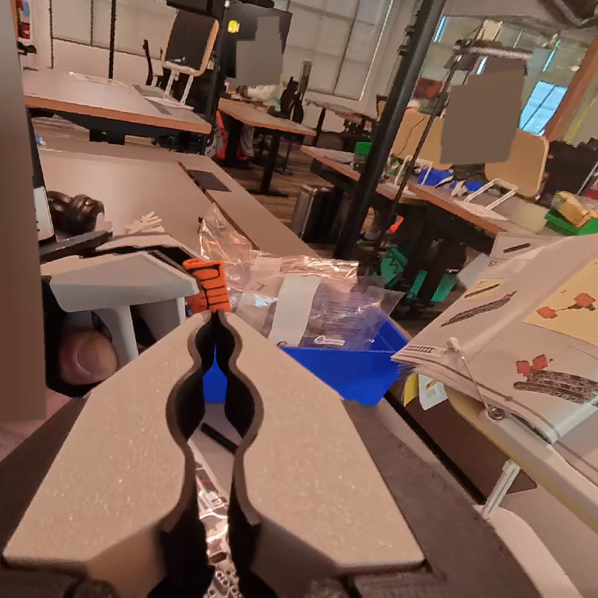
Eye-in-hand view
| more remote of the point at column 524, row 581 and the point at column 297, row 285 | the point at column 297, row 285 |
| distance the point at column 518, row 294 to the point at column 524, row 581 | 442 mm |
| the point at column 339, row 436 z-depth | 86 mm |
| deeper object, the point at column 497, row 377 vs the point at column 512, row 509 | the point at column 512, row 509 |
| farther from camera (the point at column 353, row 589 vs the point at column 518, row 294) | the point at column 518, row 294 |
